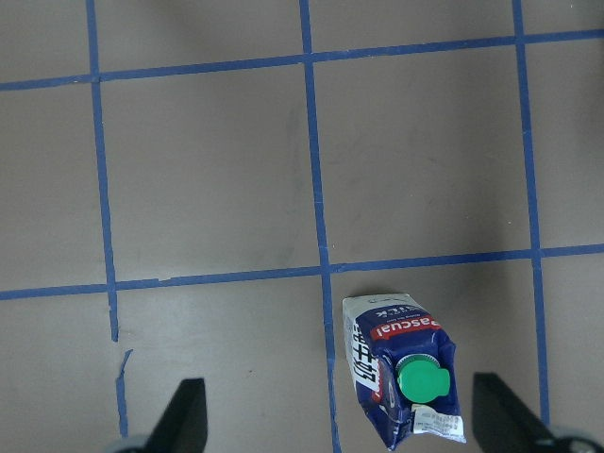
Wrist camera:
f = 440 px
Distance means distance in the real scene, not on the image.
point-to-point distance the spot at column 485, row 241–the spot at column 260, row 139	277 mm
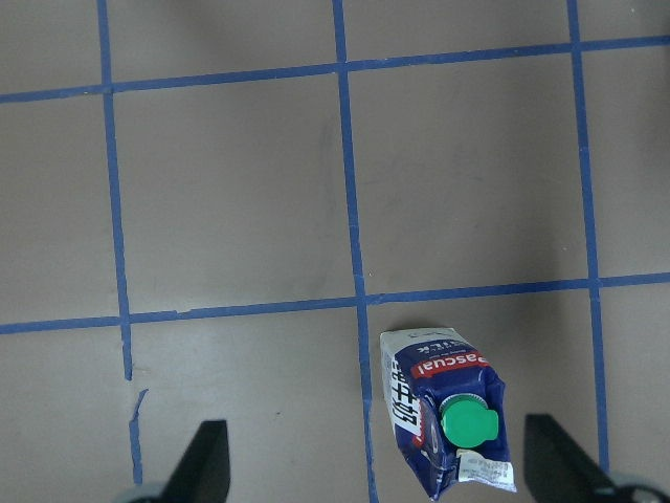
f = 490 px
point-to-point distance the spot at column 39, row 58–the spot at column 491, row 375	526 mm
